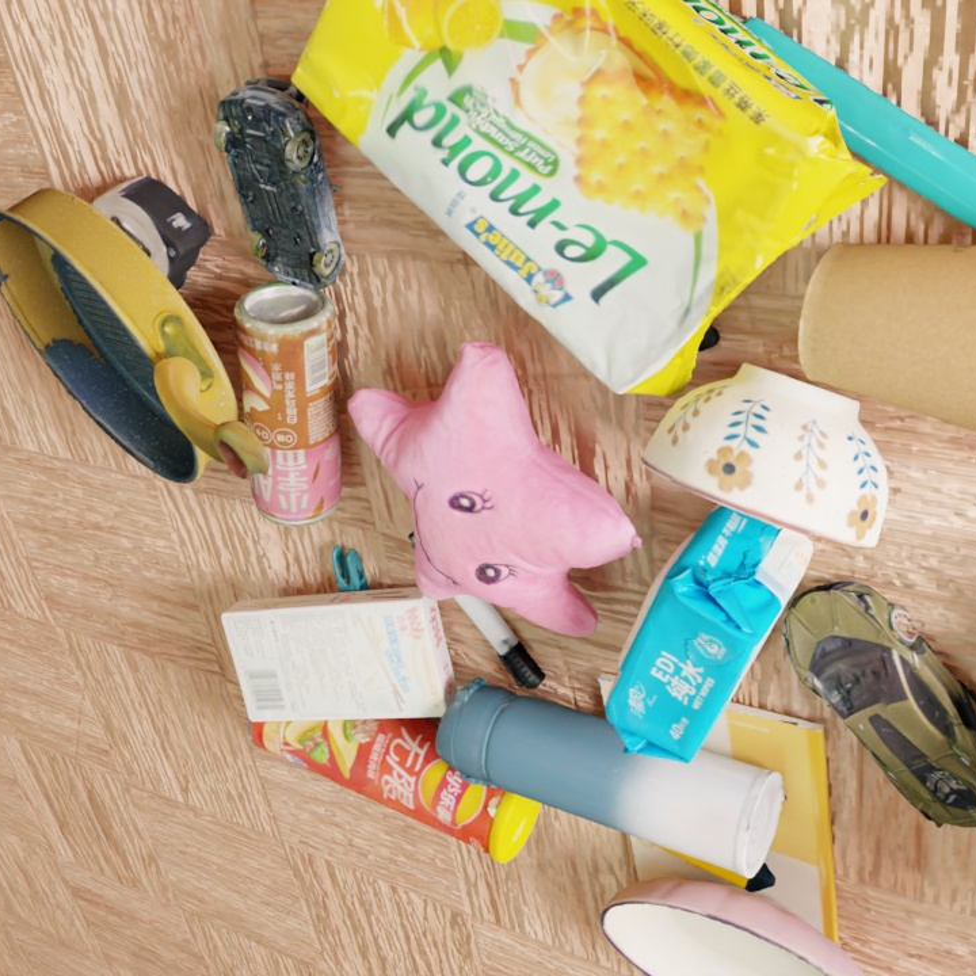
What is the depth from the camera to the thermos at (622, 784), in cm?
77.6
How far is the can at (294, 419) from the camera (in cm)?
74.9
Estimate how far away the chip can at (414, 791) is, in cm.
89.7
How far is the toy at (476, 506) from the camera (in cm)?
68.9
